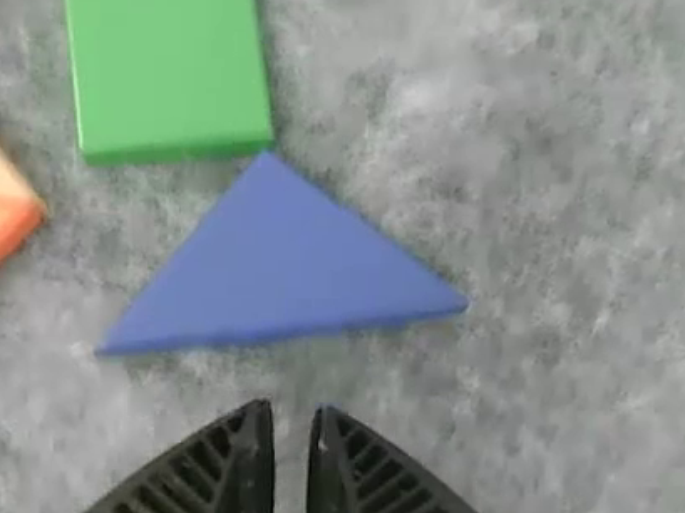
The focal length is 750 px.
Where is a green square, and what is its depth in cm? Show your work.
Pixel: (164, 36)
Opposite edges: (73, 67), (260, 51)
Size in the image = √((260 − 73)² + (67 − 51)²) = 188 px
Actual size ≈ 3.5 cm
Distance from the camera = focal length × actual size / size in the image = 750 × 3.5 / 188 = 14.0 cm
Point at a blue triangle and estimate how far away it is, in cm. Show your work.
Pixel: (278, 265)
Opposite edges: (261, 155), (284, 338)
Size in the image = √((284 − 261)² + (338 − 155)²) = 184 px
Actual size ≈ 3.4 cm
Distance from the camera = focal length × actual size / size in the image = 750 × 3.4 / 184 = 13.9 cm
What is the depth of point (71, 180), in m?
0.141
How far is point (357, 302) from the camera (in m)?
0.135
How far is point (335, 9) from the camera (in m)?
0.151
